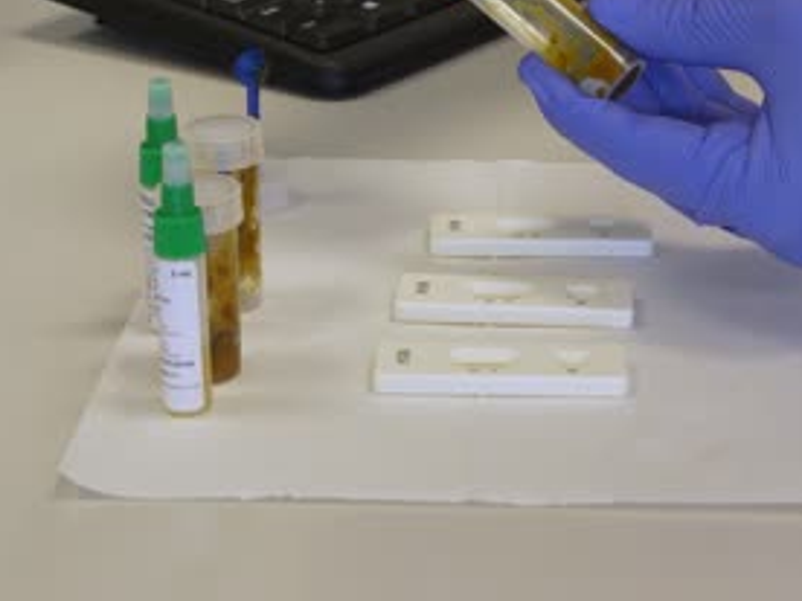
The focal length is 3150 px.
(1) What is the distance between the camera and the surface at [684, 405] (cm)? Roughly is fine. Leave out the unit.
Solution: 92
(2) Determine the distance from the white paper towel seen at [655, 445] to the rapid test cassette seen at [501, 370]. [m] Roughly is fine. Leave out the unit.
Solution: 0.06
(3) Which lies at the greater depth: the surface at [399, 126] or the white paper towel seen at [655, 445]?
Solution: surface at [399, 126]
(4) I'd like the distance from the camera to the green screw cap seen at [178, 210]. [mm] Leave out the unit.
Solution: 887
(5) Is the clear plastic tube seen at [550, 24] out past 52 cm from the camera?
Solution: Yep
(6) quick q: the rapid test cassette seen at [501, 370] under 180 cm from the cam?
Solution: Yep
